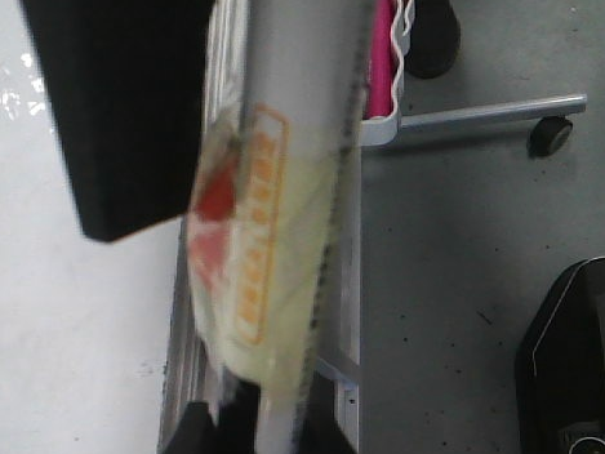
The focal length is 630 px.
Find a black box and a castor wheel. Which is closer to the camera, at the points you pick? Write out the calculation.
Black box: pixel (600, 414), depth ≈ 75.0 cm
Castor wheel: pixel (548, 134), depth ≈ 103.3 cm
Depths: 75.0 < 103.3
Closer: black box
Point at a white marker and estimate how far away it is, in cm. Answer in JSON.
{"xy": [277, 219], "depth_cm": 8.3}
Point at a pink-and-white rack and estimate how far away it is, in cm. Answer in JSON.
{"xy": [387, 53], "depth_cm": 38.3}
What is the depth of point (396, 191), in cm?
110.6
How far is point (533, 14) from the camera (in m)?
1.145
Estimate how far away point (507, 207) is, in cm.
103.8
